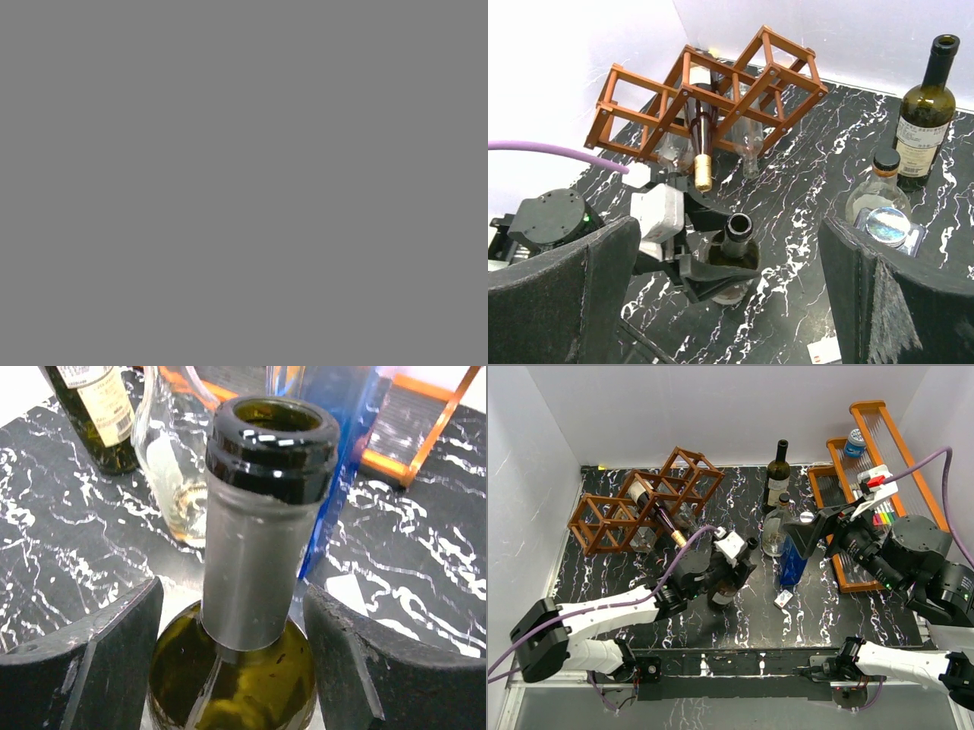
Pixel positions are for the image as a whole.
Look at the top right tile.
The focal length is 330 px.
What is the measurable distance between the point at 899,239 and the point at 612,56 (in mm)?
855

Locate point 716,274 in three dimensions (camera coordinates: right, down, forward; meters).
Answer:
(-0.014, 0.098, 0.346)

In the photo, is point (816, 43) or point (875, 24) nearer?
point (875, 24)

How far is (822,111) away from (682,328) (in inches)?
21.96

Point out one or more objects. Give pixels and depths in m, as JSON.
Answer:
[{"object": "gold-capped bottle", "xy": [701, 144], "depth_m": 0.611}]

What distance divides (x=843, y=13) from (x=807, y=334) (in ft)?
2.112

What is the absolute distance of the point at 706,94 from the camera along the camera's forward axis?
581 mm

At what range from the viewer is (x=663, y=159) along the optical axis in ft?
2.285

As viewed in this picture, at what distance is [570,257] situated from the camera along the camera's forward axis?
93 mm

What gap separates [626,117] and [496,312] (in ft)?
1.973

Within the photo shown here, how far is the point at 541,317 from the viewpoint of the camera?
7.8 centimetres

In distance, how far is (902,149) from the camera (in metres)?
0.524

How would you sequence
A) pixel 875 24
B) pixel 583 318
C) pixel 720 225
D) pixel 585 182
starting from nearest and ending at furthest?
pixel 583 318
pixel 720 225
pixel 875 24
pixel 585 182

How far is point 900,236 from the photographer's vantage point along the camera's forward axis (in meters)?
0.252

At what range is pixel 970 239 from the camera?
52.6 cm

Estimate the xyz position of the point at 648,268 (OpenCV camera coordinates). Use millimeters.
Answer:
(-85, 91, 349)

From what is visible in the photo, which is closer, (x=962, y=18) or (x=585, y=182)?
(x=962, y=18)

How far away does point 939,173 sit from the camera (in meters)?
0.605
